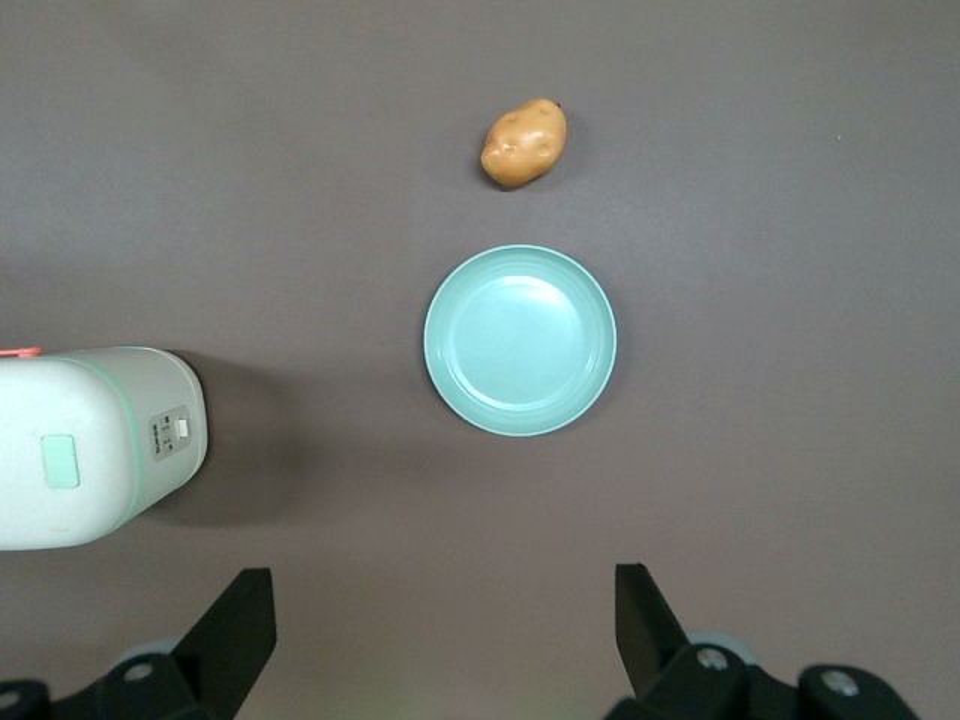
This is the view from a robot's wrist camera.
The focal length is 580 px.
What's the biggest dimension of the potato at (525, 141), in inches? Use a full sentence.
Along its longest axis, the potato at (525, 141) measures 3.6 in.
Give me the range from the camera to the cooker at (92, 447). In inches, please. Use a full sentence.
Relative to the camera, the cooker at (92, 447) sits at a depth of 18.2 in.
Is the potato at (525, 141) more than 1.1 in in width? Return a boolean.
true
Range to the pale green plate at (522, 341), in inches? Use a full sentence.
The camera is separated from the pale green plate at (522, 341) by 24.0 in.
